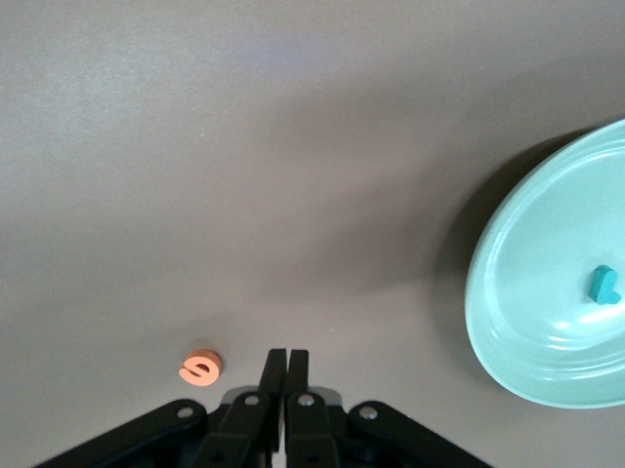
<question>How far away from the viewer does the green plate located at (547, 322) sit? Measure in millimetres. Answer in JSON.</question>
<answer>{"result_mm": 256}</answer>
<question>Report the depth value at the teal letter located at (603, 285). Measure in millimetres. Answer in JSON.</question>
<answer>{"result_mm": 241}</answer>
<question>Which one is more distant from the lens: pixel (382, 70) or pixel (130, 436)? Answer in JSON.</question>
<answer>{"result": "pixel (382, 70)"}</answer>
